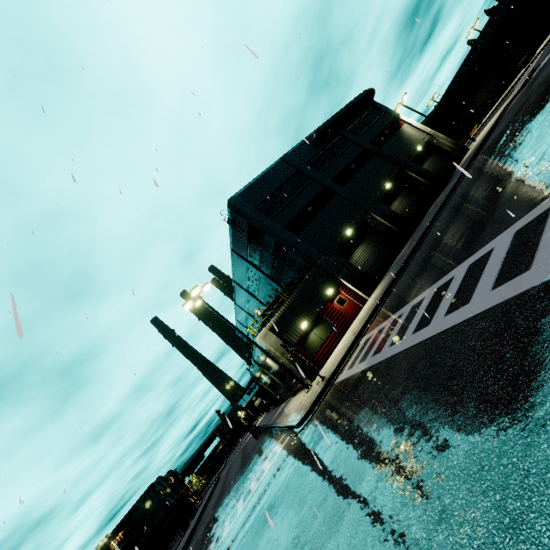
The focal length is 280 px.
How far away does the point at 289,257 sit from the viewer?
84.5 feet

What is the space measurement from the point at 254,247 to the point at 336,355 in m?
15.5

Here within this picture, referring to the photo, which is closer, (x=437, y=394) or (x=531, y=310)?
(x=531, y=310)

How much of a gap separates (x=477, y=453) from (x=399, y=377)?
3.52 m

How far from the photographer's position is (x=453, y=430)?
11.9 ft

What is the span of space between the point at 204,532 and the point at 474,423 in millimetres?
24522

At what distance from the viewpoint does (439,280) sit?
29.2 feet

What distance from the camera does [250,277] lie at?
35.3m

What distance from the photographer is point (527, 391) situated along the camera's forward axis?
299 cm

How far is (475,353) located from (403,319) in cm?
546

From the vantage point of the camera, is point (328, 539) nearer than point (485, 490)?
No

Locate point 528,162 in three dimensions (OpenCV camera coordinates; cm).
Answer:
(778, -345, 867)

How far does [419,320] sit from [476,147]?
1023 inches

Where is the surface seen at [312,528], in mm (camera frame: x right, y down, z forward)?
(720, 4830, 5335)

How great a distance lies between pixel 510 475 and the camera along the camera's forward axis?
2547 millimetres

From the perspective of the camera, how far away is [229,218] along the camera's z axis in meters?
27.7

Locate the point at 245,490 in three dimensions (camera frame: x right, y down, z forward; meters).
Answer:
(-1.69, 12.23, 15.86)

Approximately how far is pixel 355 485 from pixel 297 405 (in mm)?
13479

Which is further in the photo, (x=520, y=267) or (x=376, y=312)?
(x=376, y=312)

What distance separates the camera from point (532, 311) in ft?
12.4

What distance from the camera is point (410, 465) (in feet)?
12.9

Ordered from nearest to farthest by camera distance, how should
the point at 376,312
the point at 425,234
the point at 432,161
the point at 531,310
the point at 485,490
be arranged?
the point at 485,490, the point at 531,310, the point at 376,312, the point at 425,234, the point at 432,161

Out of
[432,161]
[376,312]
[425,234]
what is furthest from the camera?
[432,161]
